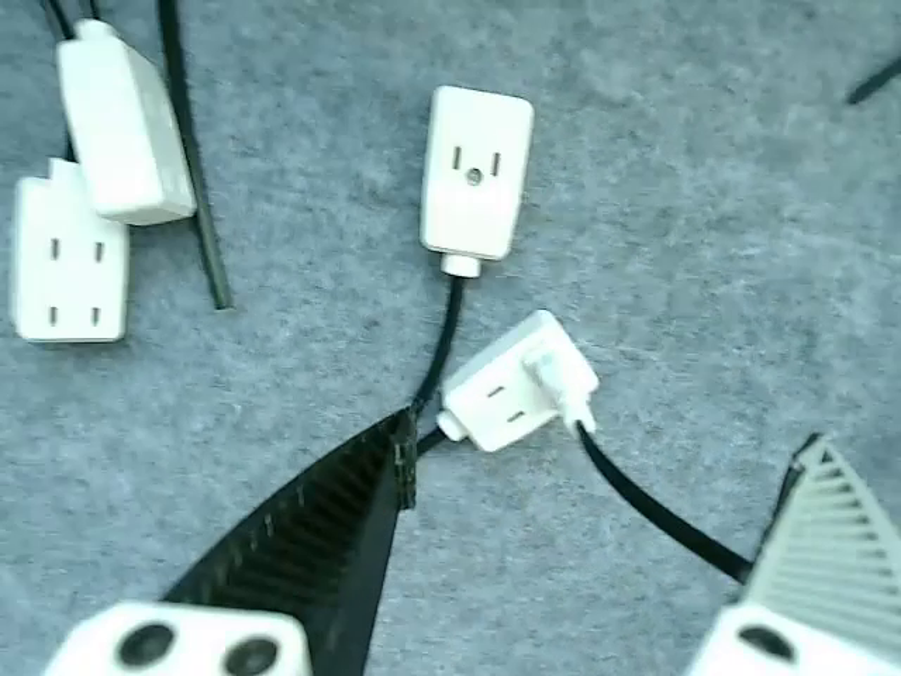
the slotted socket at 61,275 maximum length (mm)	54
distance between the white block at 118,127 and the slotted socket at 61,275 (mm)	49
